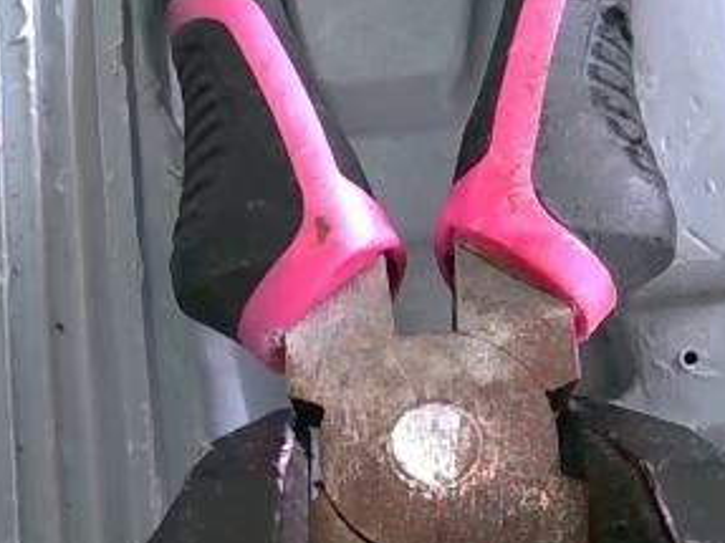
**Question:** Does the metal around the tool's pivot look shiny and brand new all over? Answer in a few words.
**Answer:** No, it looks worn and stained.

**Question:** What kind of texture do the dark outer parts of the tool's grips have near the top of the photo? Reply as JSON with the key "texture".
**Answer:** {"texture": "ridged"}

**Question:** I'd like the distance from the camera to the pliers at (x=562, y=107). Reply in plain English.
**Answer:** I'd say 9.7 cm.

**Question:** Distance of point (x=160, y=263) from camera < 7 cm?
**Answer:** no

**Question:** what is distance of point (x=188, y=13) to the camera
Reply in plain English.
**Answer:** That's 10.7 cm.

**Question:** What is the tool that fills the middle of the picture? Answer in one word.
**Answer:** Pliers

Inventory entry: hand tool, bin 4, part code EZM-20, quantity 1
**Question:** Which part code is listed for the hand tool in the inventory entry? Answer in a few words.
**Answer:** EZM-20

